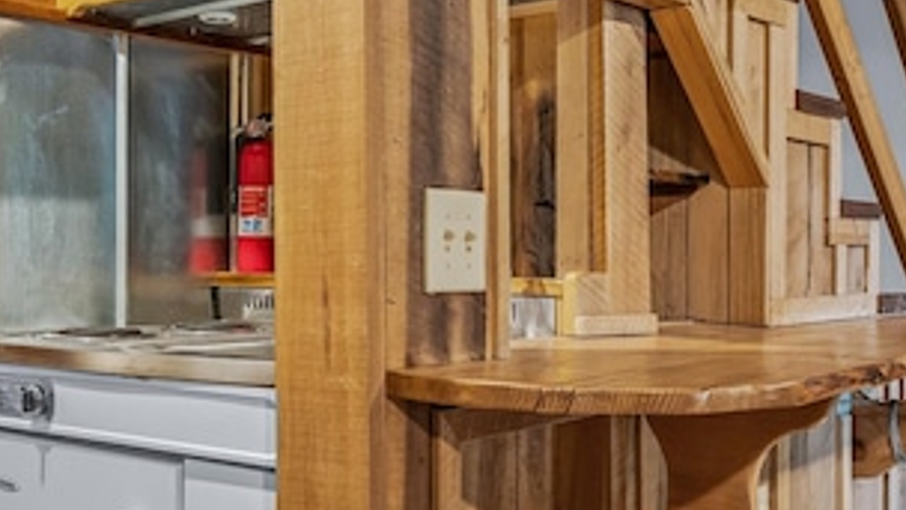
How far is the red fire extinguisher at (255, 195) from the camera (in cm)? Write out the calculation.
Opposite edges: (253, 119), (252, 275)
Actual size ≈ 30.3 cm
Size in the image = sqrt((253 - 252)^2 + (275 - 119)^2) = 156 px
Focal length ≈ 1240 px
Depth = focal length * actual size / size in the image = 1240 * 30.3 / 156 = 240.8 cm
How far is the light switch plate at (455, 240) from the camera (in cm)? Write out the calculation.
Opposite edges: (455, 189), (455, 294)
Actual size ≈ 11.7 cm
Size in the image = 294 - 189 = 105 px
Depth = focal length * actual size / size in the image = 1240 * 11.7 / 105 = 138.2 cm
